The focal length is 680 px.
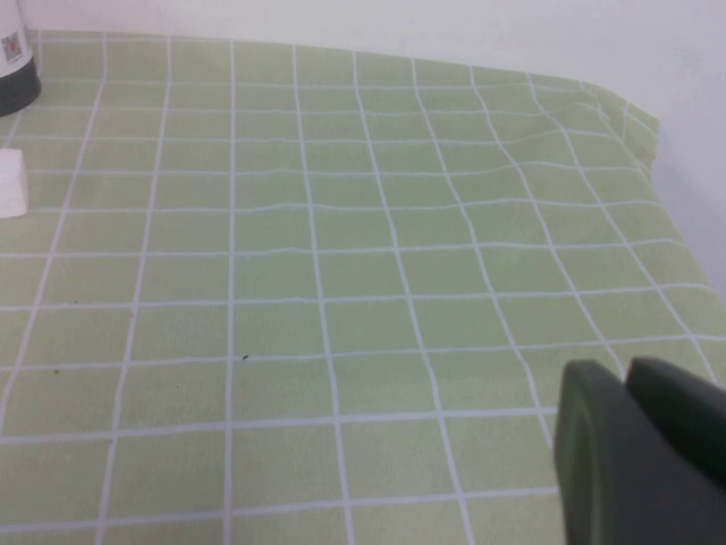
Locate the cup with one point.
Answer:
(14, 68)

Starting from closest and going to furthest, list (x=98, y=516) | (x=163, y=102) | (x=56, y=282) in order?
1. (x=98, y=516)
2. (x=56, y=282)
3. (x=163, y=102)

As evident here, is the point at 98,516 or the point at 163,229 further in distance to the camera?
the point at 163,229

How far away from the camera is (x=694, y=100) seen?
1.901 feet

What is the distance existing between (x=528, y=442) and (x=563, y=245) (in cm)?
15.6

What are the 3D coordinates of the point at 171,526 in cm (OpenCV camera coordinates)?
(-7.2, 9.8, 27.3)

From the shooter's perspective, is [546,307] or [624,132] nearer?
[546,307]

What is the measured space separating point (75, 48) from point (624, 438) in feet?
1.813

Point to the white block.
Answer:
(9,183)

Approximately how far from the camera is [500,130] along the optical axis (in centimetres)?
52.4

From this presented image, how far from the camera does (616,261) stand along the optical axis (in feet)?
1.395

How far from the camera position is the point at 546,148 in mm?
509

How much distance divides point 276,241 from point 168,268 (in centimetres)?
6.5

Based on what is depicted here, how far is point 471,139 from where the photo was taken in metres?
0.514

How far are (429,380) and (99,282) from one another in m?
0.182

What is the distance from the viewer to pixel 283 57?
559 millimetres

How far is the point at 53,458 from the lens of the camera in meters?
0.289

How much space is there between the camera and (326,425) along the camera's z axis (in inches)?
12.39

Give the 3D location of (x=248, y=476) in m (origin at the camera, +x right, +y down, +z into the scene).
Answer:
(-0.044, 0.084, 0.292)
